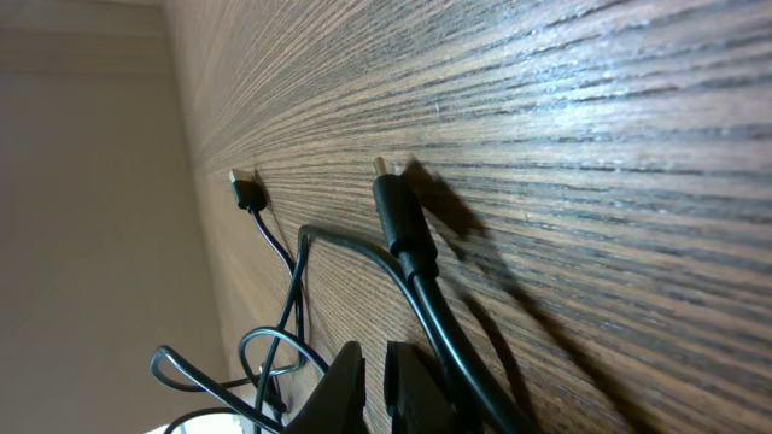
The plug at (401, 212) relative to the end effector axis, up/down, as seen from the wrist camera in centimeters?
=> 4.1cm up
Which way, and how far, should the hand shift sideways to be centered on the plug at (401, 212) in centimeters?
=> 0.4cm right
